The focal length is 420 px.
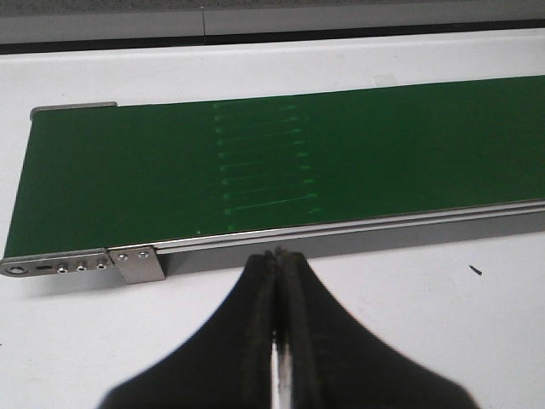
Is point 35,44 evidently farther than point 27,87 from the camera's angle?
Yes

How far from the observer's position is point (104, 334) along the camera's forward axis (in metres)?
0.353

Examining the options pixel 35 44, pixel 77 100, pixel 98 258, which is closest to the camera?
pixel 98 258

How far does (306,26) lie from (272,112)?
0.224 m

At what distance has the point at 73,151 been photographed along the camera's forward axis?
370mm

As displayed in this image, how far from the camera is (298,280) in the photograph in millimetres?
101

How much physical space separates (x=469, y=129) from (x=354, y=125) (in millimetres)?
111

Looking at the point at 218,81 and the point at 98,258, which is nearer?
the point at 98,258

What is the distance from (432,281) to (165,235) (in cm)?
24.8

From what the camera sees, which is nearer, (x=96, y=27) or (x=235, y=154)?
(x=235, y=154)

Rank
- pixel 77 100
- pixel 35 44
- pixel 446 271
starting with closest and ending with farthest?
pixel 446 271
pixel 77 100
pixel 35 44

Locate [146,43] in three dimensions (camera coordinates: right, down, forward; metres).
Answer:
(-0.166, -0.186, 0.551)

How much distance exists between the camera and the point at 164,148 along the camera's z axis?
1.235 feet

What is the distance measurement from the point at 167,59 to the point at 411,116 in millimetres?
315

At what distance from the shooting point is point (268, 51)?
55.9 cm

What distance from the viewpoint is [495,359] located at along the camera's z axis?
0.358 m

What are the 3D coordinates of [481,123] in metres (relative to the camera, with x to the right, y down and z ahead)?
(0.203, -0.061, 0.411)

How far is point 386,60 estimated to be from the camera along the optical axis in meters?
0.559

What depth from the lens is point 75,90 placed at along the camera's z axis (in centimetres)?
49.9

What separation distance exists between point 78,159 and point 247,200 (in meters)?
0.152

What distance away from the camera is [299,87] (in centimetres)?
52.4

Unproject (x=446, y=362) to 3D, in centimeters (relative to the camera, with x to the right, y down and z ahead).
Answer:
(14.6, 14.9, 35.5)

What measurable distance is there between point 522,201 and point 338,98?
0.189 meters
